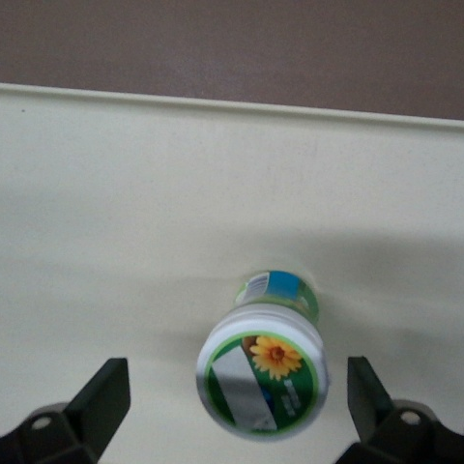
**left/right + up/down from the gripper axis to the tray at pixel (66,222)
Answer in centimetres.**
Move 11.7 centimetres to the left and 4.8 centimetres up.

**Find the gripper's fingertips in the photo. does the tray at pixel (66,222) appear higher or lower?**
The tray at pixel (66,222) is higher in the photo.

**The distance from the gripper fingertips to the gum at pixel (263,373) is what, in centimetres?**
1.6 centimetres from the fingertips.

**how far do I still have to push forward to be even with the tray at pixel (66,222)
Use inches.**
Something like 3.5 inches.

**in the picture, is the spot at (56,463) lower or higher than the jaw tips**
In the picture, the spot at (56,463) appears lower than the jaw tips.

